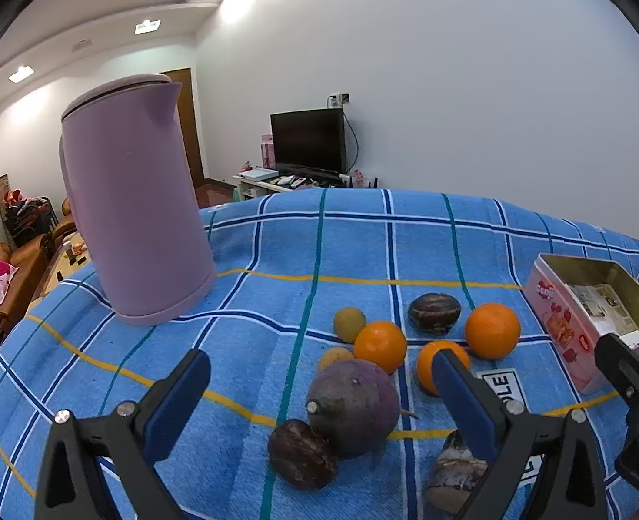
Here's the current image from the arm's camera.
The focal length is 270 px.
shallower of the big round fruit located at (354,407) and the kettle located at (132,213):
big round fruit
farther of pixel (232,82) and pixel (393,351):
pixel (232,82)
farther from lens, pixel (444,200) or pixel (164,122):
pixel (444,200)
